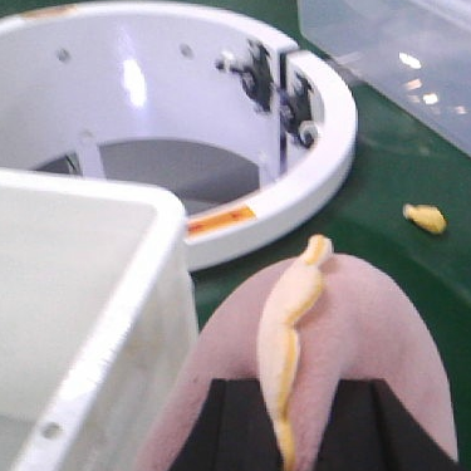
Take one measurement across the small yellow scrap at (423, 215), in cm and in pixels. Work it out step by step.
Actual span ≈ 5.3 cm
Edges: (403, 205), (446, 226)
Apparent span = √((446 - 403)² + (226 - 205)²) = 48 px
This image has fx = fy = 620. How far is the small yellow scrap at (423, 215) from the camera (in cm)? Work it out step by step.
Depth = focal length · actual span / apparent span = 620 · 5.3 / 48 = 68.5 cm
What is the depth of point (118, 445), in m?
0.27
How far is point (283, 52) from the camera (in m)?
0.91
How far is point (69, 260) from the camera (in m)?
0.35
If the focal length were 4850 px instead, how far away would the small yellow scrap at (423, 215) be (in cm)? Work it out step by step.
Depth = focal length · actual span / apparent span = 4850 · 5.3 / 48 = 535.5 cm
